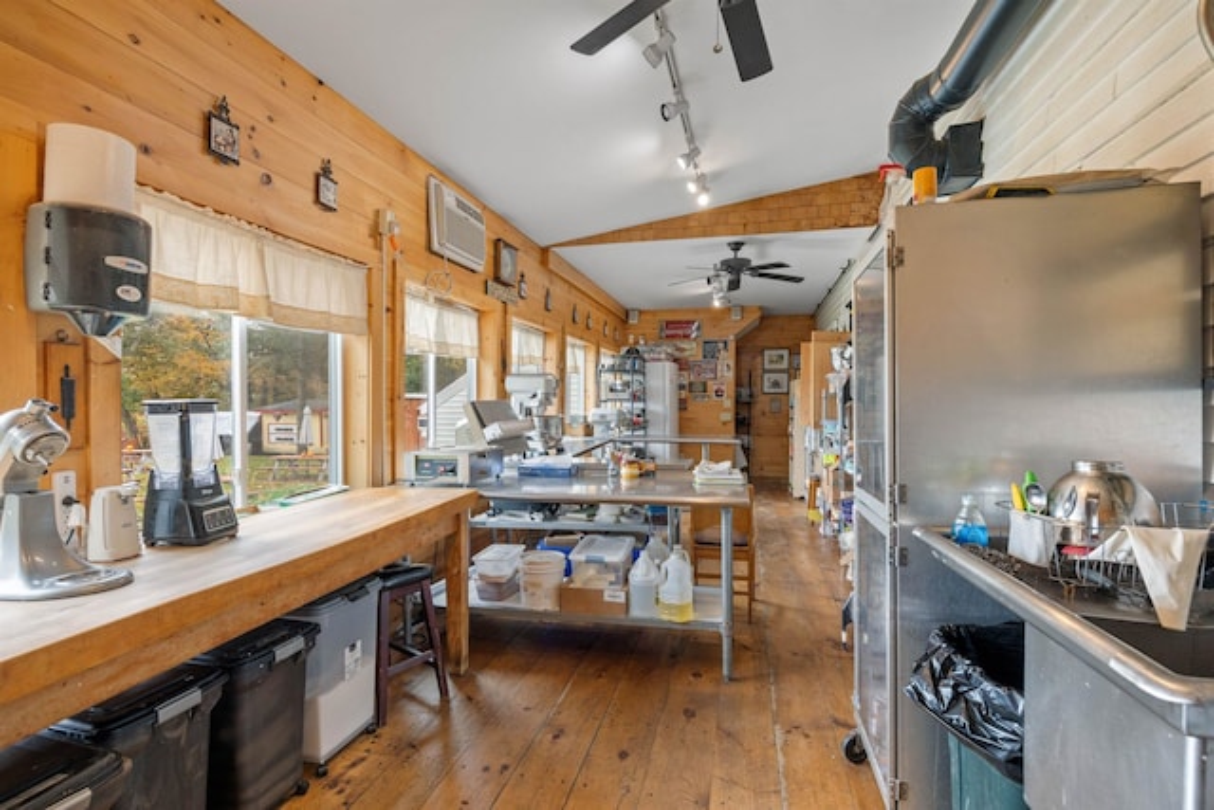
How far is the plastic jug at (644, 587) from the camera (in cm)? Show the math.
Edges: (644, 550), (644, 617)
Real span ≈ 33.9 cm
Apparent span = 617 - 550 = 67 px
Focal length ≈ 580 px
Distance from the camera = focal length · real span / apparent span = 580 · 33.9 / 67 = 293.5 cm
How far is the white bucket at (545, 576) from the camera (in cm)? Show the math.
Edges: (542, 550), (542, 611)
Real span ≈ 32.0 cm
Apparent span = 611 - 550 = 61 px
Distance from the camera = focal length · real span / apparent span = 580 · 32.0 / 61 = 304.3 cm
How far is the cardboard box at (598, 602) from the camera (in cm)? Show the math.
Edges: (559, 598), (629, 602)
Real span ≈ 35.2 cm
Apparent span = √((629 - 559)² + (602 - 598)²) = 70 px
Distance from the camera = focal length · real span / apparent span = 580 · 35.2 / 70 = 291.7 cm
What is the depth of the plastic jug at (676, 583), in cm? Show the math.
Edges: (676, 545), (676, 622)
Real span ≈ 37.9 cm
Apparent span = 622 - 545 = 77 px
Distance from the camera = focal length · real span / apparent span = 580 · 37.9 / 77 = 285.5 cm
